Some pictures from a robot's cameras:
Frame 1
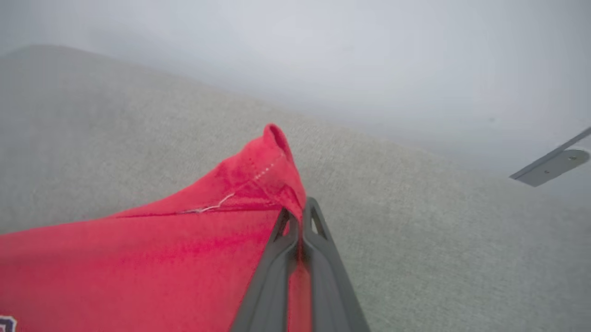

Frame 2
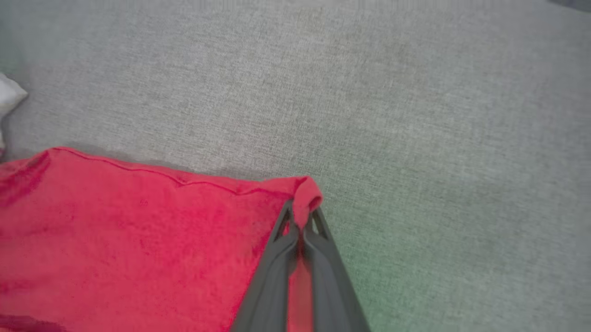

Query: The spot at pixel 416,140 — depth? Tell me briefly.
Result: About 14.8 centimeters.
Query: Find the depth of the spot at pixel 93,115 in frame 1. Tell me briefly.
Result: Looks like 31.3 centimeters.
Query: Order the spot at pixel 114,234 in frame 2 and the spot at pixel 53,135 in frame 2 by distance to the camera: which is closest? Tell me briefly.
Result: The spot at pixel 114,234 in frame 2 is closest.
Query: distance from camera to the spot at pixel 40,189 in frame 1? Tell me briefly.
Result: I'd say 25.5 centimeters.
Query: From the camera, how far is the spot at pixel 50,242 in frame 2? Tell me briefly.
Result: It's about 13.4 centimeters away.
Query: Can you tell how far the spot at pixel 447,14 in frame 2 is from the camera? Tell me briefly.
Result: About 15.8 centimeters.
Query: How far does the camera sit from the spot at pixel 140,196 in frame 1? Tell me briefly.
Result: Somewhere near 24.5 centimeters.
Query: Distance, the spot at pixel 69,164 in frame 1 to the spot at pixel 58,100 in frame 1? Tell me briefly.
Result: roughly 14.9 centimeters
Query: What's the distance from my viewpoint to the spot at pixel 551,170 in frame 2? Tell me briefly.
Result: I'd estimate 13.3 centimeters.
